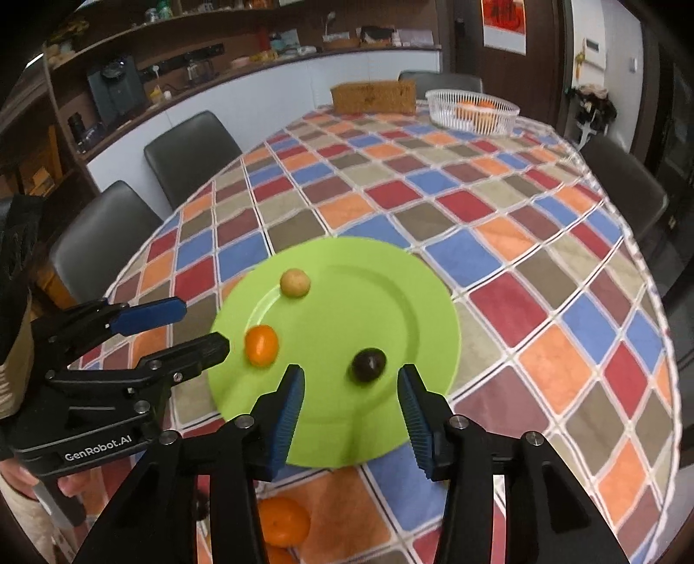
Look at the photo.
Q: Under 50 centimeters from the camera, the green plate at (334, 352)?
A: Yep.
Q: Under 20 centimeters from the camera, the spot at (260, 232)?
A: Nope.
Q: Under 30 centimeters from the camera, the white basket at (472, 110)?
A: Nope.
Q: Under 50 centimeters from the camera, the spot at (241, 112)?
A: Nope.
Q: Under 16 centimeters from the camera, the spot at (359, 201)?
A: Nope.
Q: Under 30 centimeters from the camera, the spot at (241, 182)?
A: Nope.
